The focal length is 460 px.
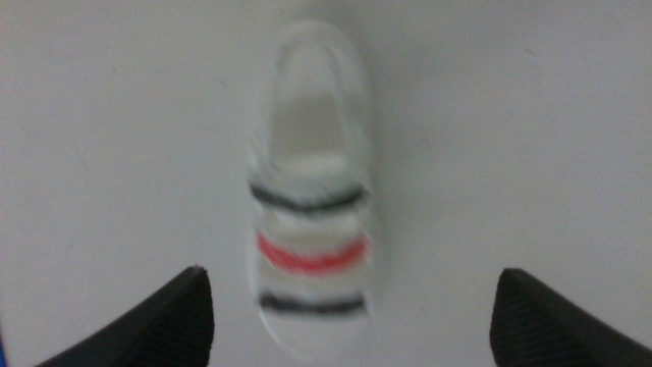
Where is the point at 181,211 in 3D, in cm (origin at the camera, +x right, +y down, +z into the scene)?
(-6.1, 1.1, 20.6)

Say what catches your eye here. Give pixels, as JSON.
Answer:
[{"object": "shoe", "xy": [311, 194]}]

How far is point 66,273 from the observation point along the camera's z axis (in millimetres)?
208

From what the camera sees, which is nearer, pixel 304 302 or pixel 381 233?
pixel 304 302

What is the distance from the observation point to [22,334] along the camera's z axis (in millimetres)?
209

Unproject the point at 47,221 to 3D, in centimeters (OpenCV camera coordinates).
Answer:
(-12.2, 1.6, 20.7)

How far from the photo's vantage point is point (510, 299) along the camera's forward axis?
10.7cm

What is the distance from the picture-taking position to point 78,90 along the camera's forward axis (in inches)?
8.03

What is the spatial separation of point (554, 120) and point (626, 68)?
3.8 centimetres

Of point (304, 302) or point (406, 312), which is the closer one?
point (304, 302)

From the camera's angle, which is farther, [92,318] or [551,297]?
[92,318]

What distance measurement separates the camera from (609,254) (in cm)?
20.6

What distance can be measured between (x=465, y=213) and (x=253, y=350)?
11.3 centimetres

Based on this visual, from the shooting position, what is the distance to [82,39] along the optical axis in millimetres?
203

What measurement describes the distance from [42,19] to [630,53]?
0.845 ft

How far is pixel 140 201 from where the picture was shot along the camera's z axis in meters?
0.206

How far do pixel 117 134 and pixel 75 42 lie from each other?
0.144ft

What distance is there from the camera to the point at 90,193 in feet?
0.677
